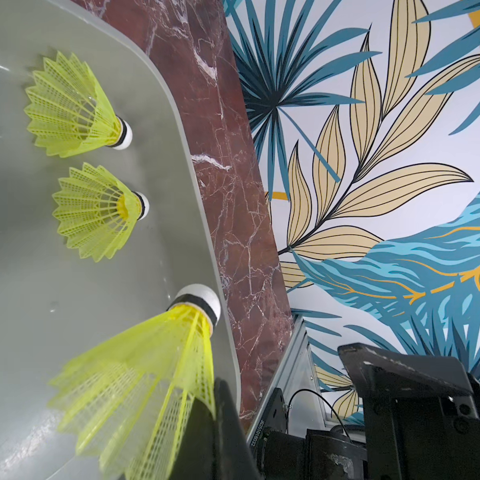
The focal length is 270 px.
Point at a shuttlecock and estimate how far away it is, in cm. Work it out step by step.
Location: (75, 124)
Edge pixels: (36, 135), (102, 90)
Apparent size = √((102 - 36)² + (135 - 90)²) = 80 px
Real size ≈ 6.0 cm
Depth = focal length × real size / apparent size = 270 × 6.0 / 80 = 20.2 cm
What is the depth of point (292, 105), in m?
0.56
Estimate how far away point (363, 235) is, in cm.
54.9
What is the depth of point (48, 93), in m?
0.20
